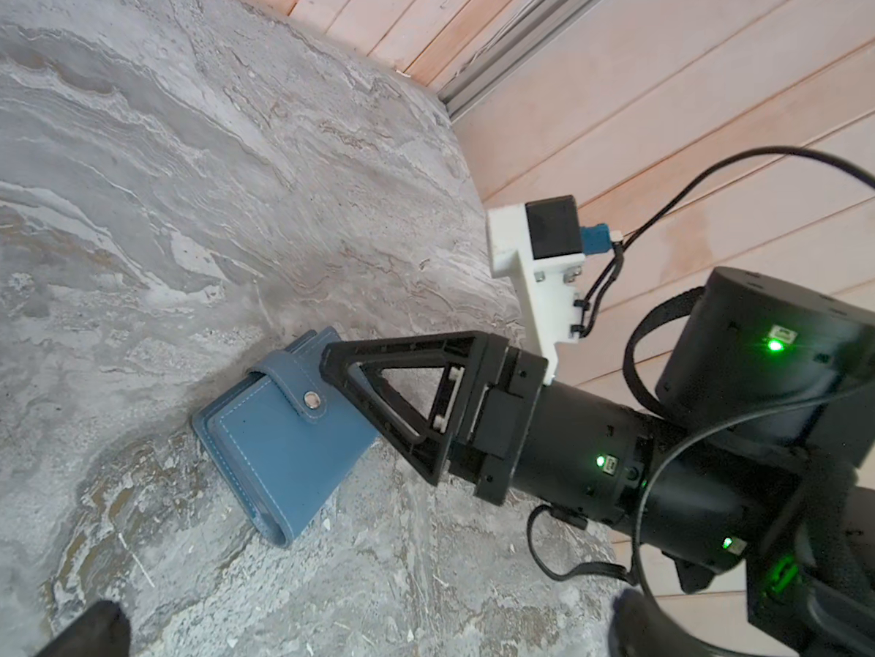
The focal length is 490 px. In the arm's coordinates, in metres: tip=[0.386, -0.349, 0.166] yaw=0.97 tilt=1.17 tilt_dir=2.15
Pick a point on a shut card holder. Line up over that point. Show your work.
Shut card holder: at (276, 456)
Spot straight below the gripper: (90, 647)
Error right in the picture ≈ 0.060 m
Error up in the picture ≈ 0.077 m
Picture right, in the arm's axes = (cos(yaw), sin(yaw)) = (cos(0.97), sin(0.97)) = (0.565, 0.825)
Picture up, in the arm's axes = (-sin(yaw), cos(yaw)) = (-0.825, 0.565)
Move = error right × picture right + error up × picture up = 0.060 × (0.565, 0.825) + 0.077 × (-0.825, 0.565) = (-0.030, 0.093) m
Goal = tip + move = (0.386, -0.349) + (-0.030, 0.093) = (0.356, -0.256) m
Length of the move = √((-0.030)² + 0.093²) = 0.098 m
Lined up to begin with (within 0.02 m)? 0.098 ≥ 0.02, so no
